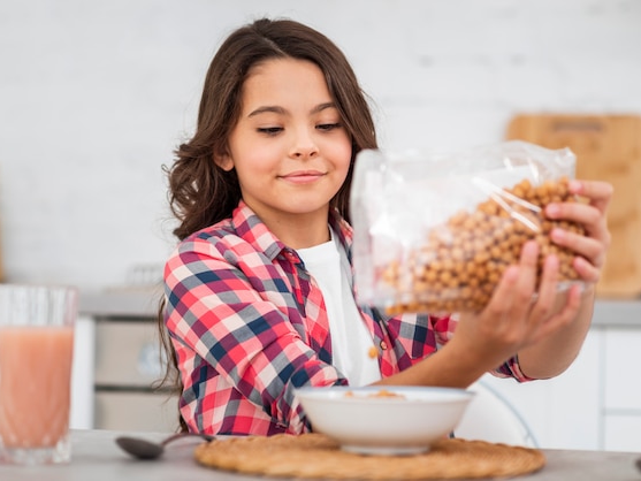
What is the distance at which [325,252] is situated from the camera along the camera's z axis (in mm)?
1544

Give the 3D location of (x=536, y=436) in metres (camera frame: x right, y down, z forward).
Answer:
(0.50, 0.45, 2.49)

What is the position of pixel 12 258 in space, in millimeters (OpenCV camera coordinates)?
(-923, 53, 3243)

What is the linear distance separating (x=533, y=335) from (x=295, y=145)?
524mm

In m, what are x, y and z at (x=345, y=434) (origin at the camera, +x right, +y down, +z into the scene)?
(0.02, 0.17, 0.92)

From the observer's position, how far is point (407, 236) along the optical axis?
945 millimetres

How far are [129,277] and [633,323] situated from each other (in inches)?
56.7

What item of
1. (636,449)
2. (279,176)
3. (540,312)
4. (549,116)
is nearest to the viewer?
(540,312)

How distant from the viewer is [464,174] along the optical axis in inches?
38.1

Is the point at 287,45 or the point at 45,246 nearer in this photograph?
the point at 287,45

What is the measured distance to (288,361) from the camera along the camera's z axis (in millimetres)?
1212

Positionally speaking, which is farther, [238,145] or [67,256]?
[67,256]

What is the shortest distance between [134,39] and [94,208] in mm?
515

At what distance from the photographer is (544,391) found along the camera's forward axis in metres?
2.51

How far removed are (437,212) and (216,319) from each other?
1.37ft

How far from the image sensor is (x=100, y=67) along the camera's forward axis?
10.6ft

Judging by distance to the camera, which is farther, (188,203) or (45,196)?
(45,196)

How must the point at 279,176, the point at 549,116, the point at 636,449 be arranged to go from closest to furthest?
the point at 279,176 < the point at 636,449 < the point at 549,116

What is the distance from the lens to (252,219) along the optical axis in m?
1.50

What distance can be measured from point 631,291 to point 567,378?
47cm

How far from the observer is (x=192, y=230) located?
1633 millimetres

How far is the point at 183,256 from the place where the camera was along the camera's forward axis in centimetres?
138

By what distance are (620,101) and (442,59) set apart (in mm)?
513
